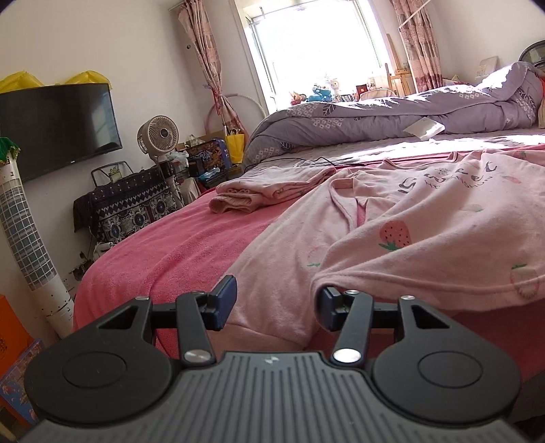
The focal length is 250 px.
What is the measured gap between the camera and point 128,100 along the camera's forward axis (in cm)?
163.3

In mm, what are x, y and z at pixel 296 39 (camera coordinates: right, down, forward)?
(309, -2429, 2762)

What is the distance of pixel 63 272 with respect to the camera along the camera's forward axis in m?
1.029

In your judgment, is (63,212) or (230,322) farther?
(63,212)

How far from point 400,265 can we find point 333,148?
3.366 ft

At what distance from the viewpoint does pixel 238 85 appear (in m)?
2.494

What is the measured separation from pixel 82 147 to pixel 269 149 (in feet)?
3.741

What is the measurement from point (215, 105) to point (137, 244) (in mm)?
2590

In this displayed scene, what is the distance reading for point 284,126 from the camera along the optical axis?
1186 millimetres

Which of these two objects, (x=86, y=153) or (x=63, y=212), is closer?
(x=63, y=212)

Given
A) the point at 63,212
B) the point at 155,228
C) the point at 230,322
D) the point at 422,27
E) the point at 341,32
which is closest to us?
the point at 230,322

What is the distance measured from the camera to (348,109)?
1068mm

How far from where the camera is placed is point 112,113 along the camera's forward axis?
1377 millimetres

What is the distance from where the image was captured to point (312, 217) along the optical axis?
0.290 metres

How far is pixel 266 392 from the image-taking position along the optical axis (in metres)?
0.047

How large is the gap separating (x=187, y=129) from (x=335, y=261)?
264.5cm

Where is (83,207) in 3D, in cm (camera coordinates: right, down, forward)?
(-103.7, -7.8, 110.7)
